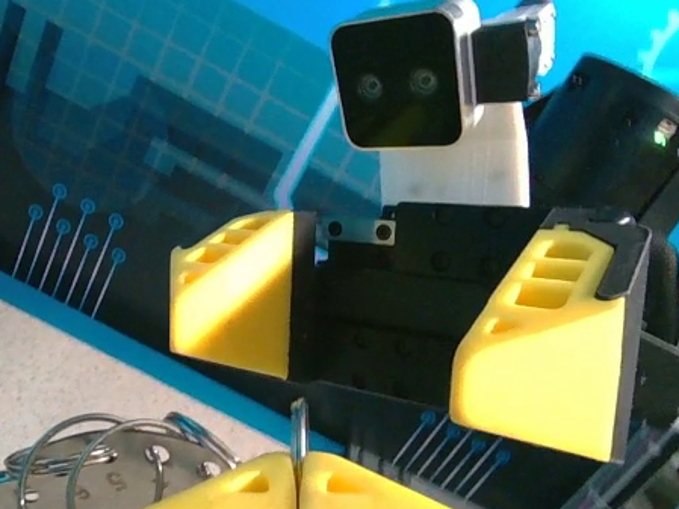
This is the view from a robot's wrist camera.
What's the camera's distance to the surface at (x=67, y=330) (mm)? 676 millimetres
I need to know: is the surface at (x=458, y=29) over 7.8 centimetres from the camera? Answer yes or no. yes
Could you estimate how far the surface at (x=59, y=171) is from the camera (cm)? 64.9 centimetres
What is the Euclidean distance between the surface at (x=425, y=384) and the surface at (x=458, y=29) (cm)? 11.1 centimetres
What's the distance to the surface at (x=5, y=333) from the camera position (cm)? 60.4 centimetres
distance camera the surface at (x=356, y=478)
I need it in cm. 8.1 centimetres
